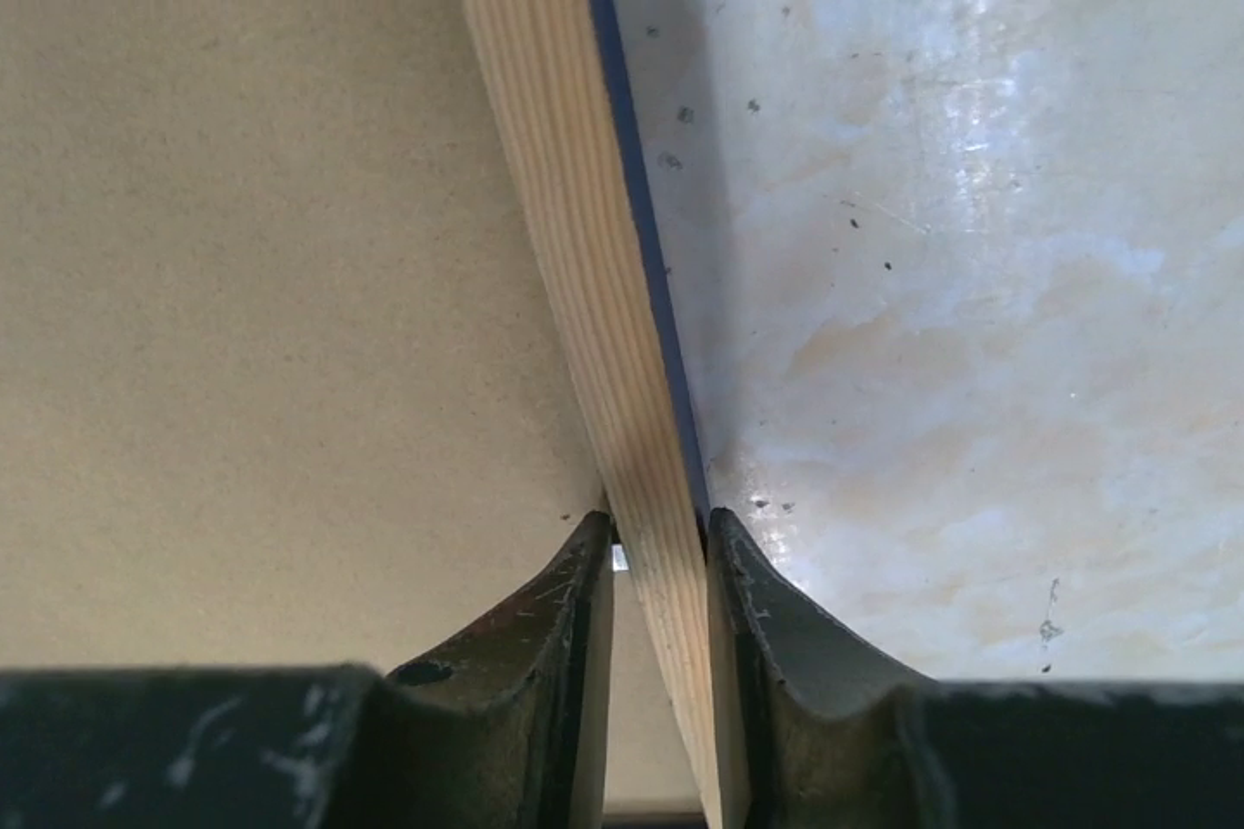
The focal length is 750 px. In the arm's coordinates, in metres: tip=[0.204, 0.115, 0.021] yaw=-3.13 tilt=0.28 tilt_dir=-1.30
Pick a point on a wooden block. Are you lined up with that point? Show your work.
Wooden block: at (534, 35)
Where the gripper would land: (664, 522)
Offset right in the image ≈ -0.017 m
Offset up in the image ≈ 0.087 m
Image right, in the arm's axes = (cos(yaw), sin(yaw)) = (cos(-3.13), sin(-3.13)) = (-1.000, -0.012)
Image up, in the arm's axes = (-sin(yaw), cos(yaw)) = (0.012, -1.000)
Move = offset right * image right + offset up * image up = -0.017 * (-1.000, -0.012) + 0.087 * (0.012, -1.000) = (0.018, -0.087) m
Target = tip + move = (0.204, 0.115) + (0.018, -0.087) = (0.222, 0.028) m
Length of the move = sqrt(0.018^2 + (-0.087)^2) = 0.089 m
Lined up (within 0.02 m)? 0.089 >= 0.02, so no
